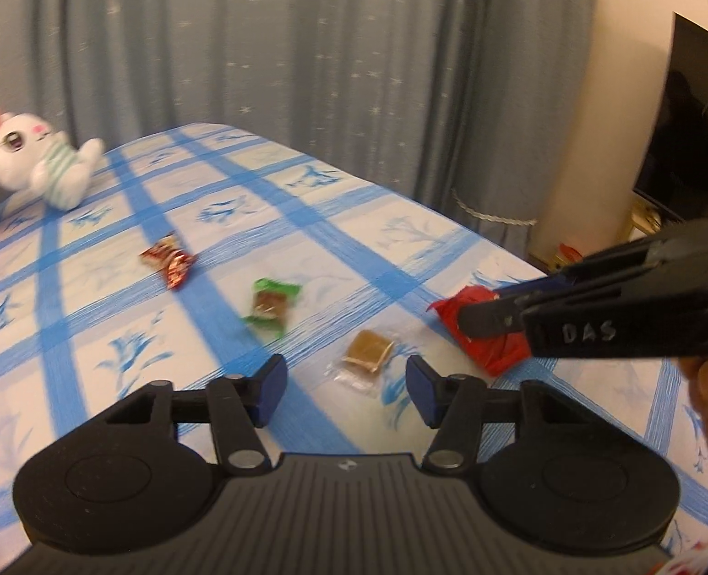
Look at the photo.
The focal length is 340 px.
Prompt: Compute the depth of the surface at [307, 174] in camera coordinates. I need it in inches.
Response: 14.3 inches

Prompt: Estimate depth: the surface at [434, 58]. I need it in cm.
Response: 86.8 centimeters

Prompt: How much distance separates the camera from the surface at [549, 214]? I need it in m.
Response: 1.282 meters

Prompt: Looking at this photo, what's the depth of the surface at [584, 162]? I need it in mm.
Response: 1079 millimeters

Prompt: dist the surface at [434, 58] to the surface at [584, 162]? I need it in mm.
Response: 741 millimeters

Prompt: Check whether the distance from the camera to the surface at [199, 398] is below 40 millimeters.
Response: nope

